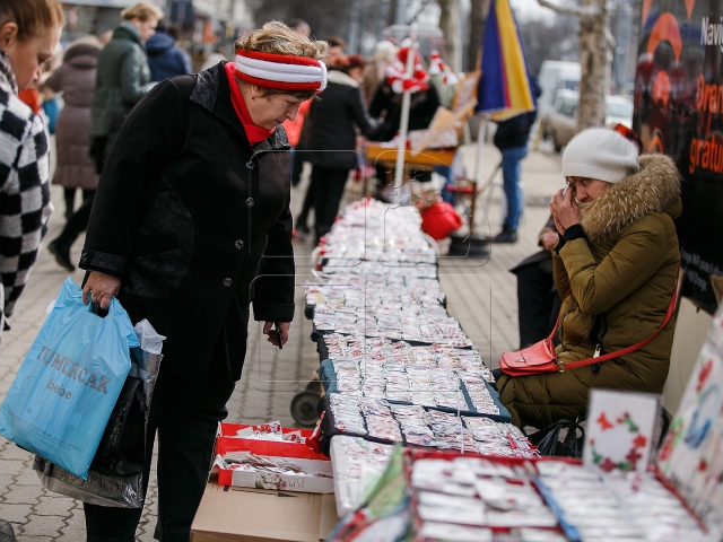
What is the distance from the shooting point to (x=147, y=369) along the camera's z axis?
3.06 m

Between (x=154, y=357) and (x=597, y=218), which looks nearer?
(x=154, y=357)

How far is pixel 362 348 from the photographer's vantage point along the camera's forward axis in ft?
14.2

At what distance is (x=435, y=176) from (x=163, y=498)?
13.3m

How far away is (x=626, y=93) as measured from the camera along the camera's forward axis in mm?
40627

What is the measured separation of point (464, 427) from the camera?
3362 mm

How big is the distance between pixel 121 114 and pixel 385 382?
5.69 metres

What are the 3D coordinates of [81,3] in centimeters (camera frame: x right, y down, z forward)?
(-900, -860, 3296)

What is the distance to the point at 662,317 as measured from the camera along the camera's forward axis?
151 inches

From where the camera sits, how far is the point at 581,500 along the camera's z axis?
1926mm

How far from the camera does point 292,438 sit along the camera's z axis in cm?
361

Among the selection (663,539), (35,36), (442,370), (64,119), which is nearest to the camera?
(663,539)

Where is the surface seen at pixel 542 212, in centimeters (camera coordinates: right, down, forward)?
(272, -87, 1530)

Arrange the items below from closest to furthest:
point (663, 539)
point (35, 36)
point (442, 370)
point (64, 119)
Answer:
point (663, 539)
point (35, 36)
point (442, 370)
point (64, 119)

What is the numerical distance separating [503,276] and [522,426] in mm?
6024

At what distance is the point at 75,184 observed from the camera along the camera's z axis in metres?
9.27

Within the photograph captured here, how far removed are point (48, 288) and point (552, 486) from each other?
21.8ft

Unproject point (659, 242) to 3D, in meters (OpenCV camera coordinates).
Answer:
(1.10, -0.11, 3.75)

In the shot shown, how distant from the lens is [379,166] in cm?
1173

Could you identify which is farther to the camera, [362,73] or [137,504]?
[362,73]

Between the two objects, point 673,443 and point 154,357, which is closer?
point 673,443

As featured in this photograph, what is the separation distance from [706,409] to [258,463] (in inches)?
66.4

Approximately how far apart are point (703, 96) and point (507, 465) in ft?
11.6
